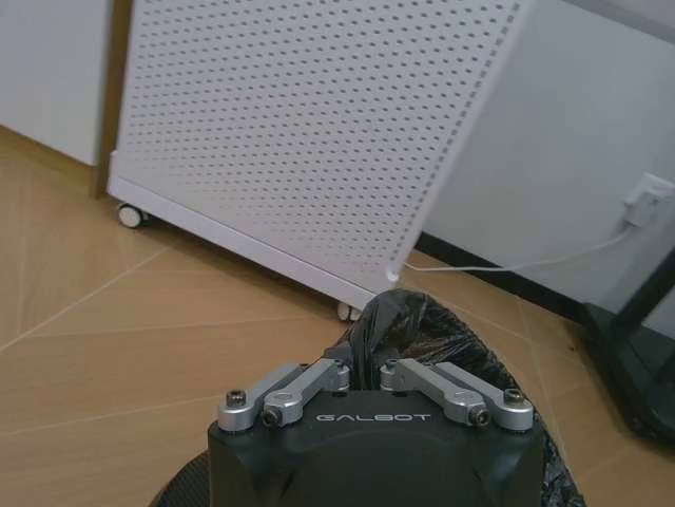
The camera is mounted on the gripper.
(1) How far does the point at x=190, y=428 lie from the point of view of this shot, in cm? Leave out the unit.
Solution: 50.6
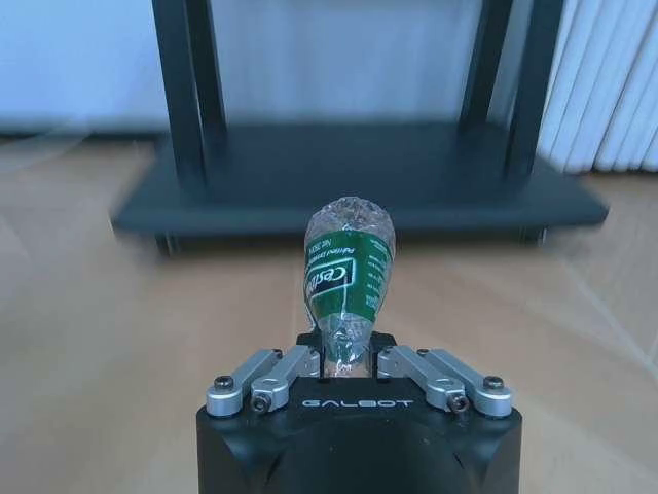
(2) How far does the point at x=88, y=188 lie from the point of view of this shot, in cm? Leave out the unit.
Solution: 79.4
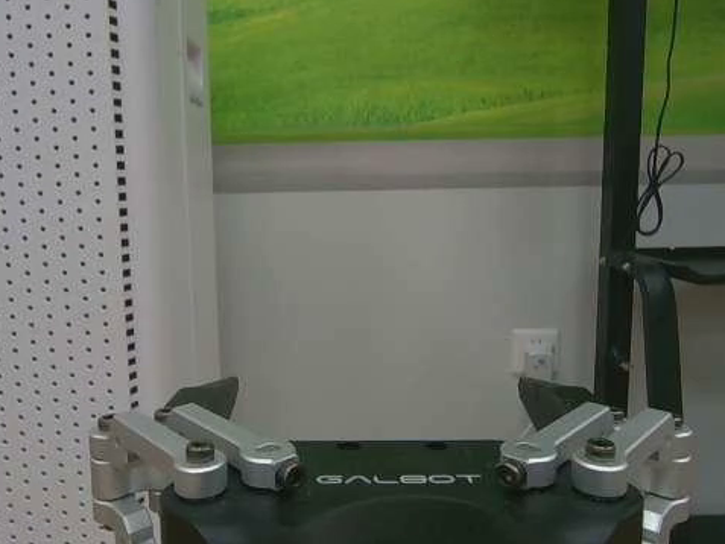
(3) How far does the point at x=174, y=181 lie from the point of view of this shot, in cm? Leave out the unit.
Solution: 60.9
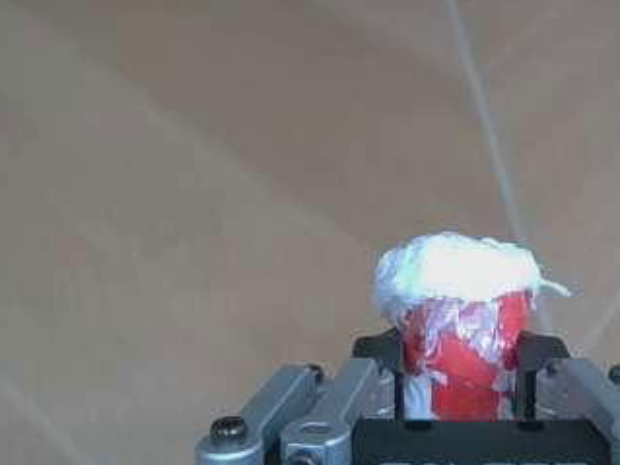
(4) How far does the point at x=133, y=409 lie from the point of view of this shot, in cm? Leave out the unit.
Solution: 30.9
